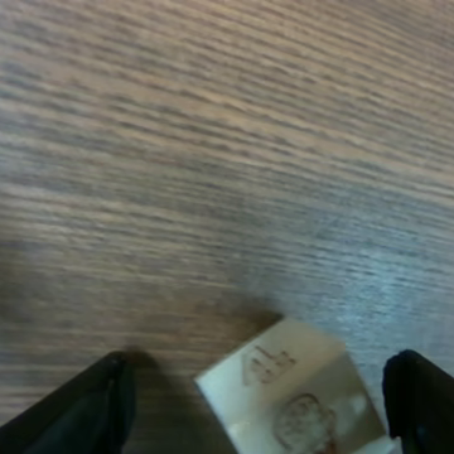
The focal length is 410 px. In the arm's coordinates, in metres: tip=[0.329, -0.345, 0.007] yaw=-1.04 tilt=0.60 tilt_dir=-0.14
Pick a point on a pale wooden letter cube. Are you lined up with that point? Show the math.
Pale wooden letter cube: pixel (290, 397)
Going straight down, the gripper lands at: (261, 372)
Gap right in the image ~ 0.002 m
Gap up in the image ~ -0.002 m
Image right, in the arm's axes = (cos(yaw), sin(yaw)) = (cos(-1.04), sin(-1.04)) = (0.506, -0.862)
Image up, in the arm's axes = (-sin(yaw), cos(yaw)) = (0.862, 0.506)
Move = gap right * image right + gap up * image up = 0.002 * (0.506, -0.862) + (-0.002) * (0.862, 0.506) = (-0.001, -0.003) m
New position = tip + move = (0.329, -0.345) + (-0.001, -0.003) = (0.328, -0.348) m
Distance to move = sqrt((-0.001)**2 + (-0.003)**2) = 0.003 m
Lined up (within 0.02 m)? 0.003 < 0.02, so yes
